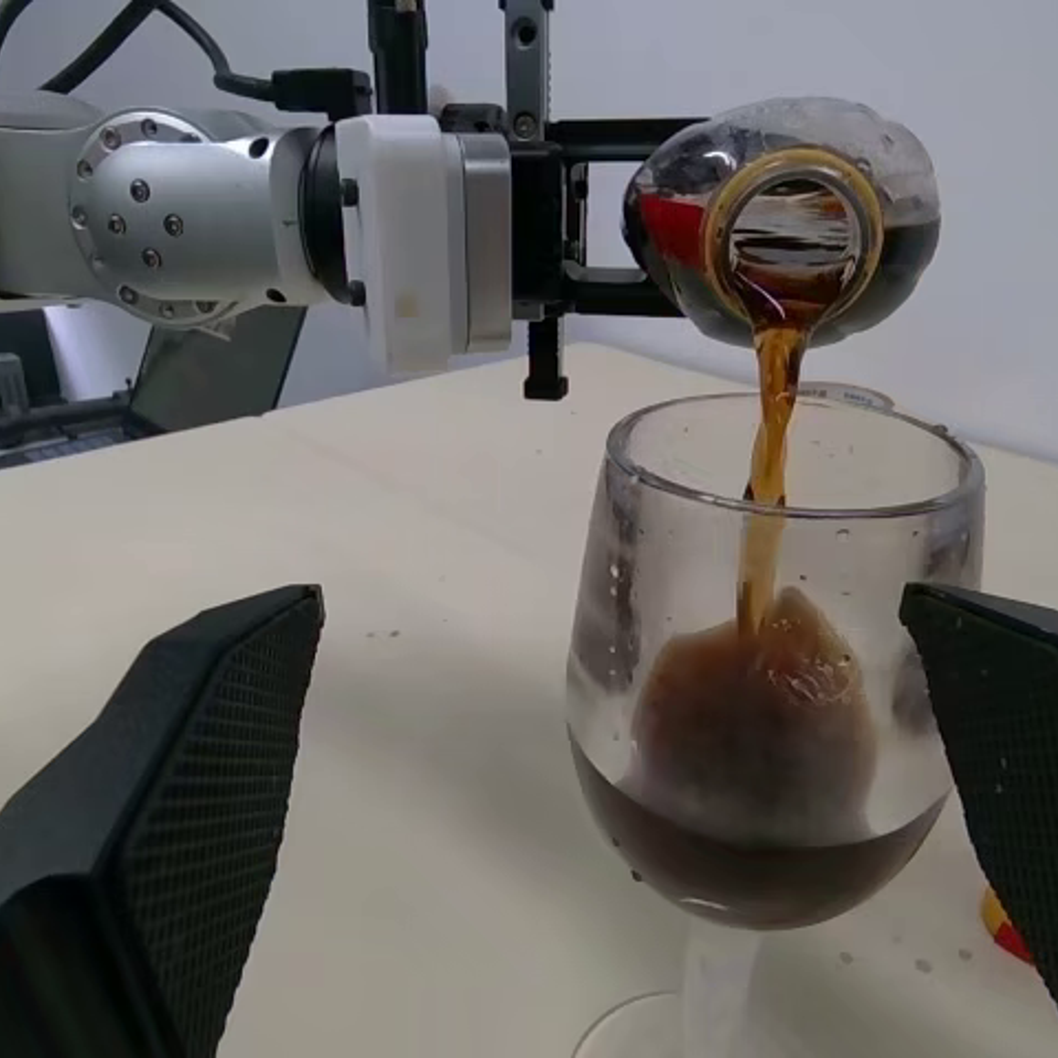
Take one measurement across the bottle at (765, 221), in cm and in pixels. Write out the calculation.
Actual size ≈ 6.1 cm
Edges: (624, 225), (939, 217)
Apparent size = √((939 - 624)² + (225 - 217)²) = 315 px
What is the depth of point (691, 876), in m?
0.150
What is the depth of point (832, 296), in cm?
15.3
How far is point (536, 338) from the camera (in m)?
0.235
